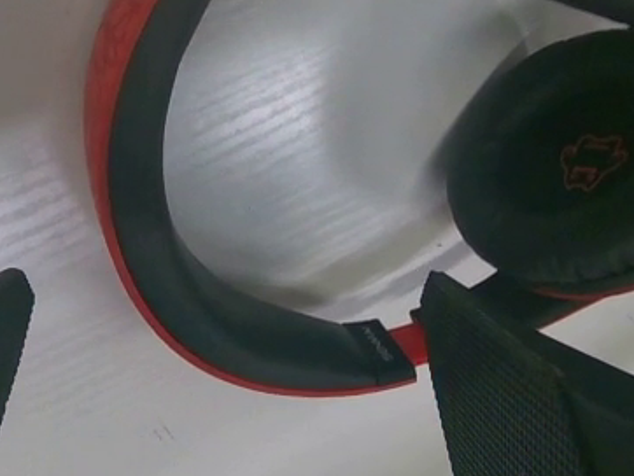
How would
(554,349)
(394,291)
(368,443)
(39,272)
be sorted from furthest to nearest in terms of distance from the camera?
(368,443), (394,291), (39,272), (554,349)

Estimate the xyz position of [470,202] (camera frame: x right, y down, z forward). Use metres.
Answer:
(0.049, -0.012, 0.229)

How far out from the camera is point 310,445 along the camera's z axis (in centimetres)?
28.4

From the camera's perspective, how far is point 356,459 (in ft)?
0.996

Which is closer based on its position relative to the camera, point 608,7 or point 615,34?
point 608,7

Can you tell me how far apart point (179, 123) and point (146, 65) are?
0.169 ft

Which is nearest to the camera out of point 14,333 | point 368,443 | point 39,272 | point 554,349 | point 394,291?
point 554,349

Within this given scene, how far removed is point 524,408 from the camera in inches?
4.04

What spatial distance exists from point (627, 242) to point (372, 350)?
8.4 centimetres

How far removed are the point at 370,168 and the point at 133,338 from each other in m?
0.097

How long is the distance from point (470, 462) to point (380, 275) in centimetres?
14.3

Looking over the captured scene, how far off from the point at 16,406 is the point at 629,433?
0.181 meters

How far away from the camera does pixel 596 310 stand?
0.353m

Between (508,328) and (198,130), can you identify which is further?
(198,130)

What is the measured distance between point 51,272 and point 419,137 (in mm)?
132

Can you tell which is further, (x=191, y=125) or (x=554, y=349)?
(x=191, y=125)

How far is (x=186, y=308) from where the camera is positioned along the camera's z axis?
0.178m

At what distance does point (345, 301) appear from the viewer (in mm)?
260

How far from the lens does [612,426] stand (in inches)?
3.17

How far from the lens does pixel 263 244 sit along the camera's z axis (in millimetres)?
229

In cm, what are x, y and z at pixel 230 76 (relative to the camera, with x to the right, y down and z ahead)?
(-2.5, -4.7, 19.6)

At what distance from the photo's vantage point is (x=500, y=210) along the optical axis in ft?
0.721

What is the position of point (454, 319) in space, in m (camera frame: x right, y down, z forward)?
(0.026, 0.015, 0.133)
